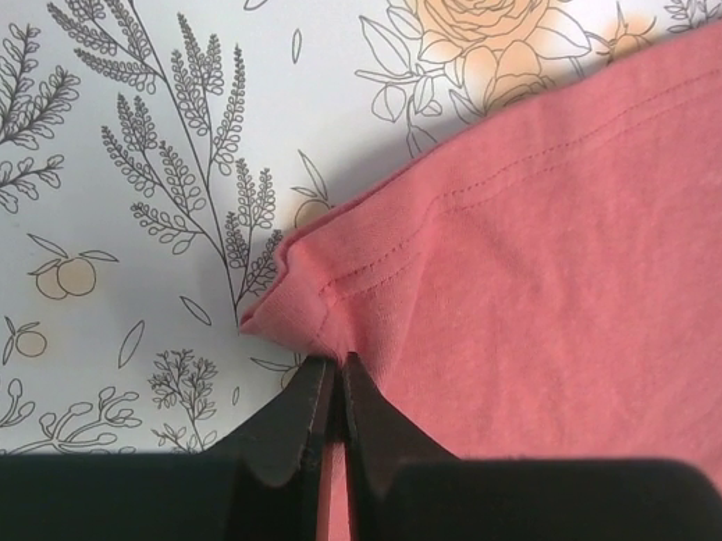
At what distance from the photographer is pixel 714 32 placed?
17.0 centimetres

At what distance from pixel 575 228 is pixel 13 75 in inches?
6.10

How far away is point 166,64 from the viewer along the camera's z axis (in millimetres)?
122

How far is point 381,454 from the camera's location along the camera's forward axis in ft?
0.25

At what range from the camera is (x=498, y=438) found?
18.7 centimetres

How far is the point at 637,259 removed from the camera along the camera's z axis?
187mm

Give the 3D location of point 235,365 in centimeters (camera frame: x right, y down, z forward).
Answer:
(-3.5, 2.6, 14.9)

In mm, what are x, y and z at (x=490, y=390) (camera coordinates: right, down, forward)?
(43, 39, 180)

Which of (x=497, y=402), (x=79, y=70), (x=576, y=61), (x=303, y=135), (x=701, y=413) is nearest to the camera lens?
(x=79, y=70)

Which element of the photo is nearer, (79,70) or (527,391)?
(79,70)

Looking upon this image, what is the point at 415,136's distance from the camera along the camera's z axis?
14.8 cm

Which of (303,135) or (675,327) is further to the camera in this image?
(675,327)

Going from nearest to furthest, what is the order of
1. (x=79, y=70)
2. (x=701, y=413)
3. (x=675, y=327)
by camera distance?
(x=79, y=70)
(x=675, y=327)
(x=701, y=413)

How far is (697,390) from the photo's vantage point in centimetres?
21.9

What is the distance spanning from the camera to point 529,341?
0.18 metres

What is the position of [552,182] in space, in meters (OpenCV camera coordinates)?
(0.057, -0.026, 0.165)

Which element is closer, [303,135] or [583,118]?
[303,135]

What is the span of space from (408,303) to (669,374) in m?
0.12

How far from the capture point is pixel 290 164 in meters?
0.14

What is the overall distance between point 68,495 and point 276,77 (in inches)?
4.61

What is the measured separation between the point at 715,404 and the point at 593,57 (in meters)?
0.15

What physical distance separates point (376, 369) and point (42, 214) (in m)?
0.10

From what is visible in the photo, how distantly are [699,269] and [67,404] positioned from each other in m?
0.21
